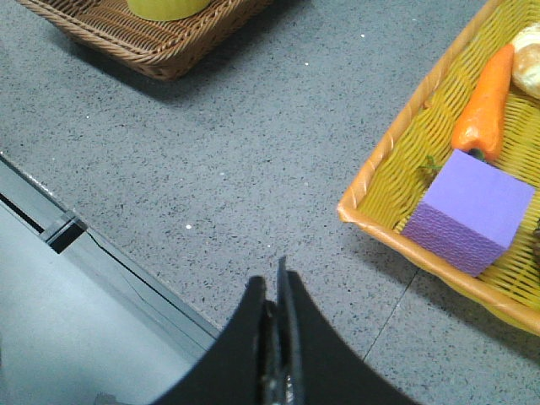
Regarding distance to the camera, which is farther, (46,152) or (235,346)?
(46,152)

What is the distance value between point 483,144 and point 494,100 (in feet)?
0.164

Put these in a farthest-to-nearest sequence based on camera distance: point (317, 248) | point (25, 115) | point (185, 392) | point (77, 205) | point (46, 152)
point (25, 115), point (46, 152), point (77, 205), point (317, 248), point (185, 392)

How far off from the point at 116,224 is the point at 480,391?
30.7cm

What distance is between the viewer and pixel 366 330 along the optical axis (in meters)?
0.308

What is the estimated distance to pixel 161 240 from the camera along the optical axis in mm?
356

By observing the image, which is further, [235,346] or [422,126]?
[422,126]

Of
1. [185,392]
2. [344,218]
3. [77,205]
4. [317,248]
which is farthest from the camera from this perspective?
[77,205]

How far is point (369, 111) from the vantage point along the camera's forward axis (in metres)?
0.433

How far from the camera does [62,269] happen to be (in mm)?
1261

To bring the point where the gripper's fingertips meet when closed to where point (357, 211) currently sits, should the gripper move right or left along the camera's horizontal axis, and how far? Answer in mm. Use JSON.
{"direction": "right", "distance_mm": 58}

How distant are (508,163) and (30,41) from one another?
0.556m

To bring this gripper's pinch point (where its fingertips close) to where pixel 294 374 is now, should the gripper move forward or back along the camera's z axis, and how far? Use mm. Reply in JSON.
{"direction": "back", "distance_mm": 43}

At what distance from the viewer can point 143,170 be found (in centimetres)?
39.9

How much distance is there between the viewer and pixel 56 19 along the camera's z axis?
0.434 metres

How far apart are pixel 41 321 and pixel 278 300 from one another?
1.295 meters

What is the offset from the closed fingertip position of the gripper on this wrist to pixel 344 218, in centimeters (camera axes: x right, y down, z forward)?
(4.9, -1.4, 16.3)

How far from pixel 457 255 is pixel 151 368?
956 mm

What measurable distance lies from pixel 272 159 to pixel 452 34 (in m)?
0.285

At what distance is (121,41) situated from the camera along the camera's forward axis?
0.407 metres

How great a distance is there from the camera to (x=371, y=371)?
0.069 metres

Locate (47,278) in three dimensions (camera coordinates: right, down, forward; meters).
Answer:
(-0.652, 0.256, 1.245)

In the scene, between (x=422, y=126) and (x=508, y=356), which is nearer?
(x=508, y=356)

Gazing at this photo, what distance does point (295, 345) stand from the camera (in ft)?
0.258

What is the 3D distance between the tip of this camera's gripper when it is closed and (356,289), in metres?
0.223

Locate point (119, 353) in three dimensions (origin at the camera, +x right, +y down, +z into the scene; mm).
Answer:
(-388, 421, 1099)

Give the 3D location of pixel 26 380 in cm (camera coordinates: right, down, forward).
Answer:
(-62.3, 48.7, 108.3)
